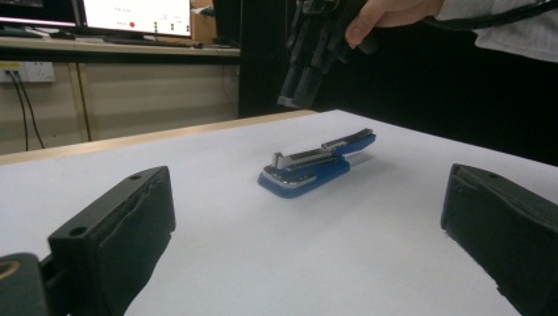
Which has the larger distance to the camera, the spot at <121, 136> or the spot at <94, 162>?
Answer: I'd go with the spot at <121, 136>.
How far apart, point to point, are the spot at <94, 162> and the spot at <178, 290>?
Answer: roughly 0.239m
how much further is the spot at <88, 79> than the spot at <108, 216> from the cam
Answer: Roughly 1.239m farther from the camera.
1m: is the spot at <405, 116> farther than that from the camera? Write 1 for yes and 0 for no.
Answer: 0
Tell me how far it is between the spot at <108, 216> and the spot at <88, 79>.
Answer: approx 1.538m
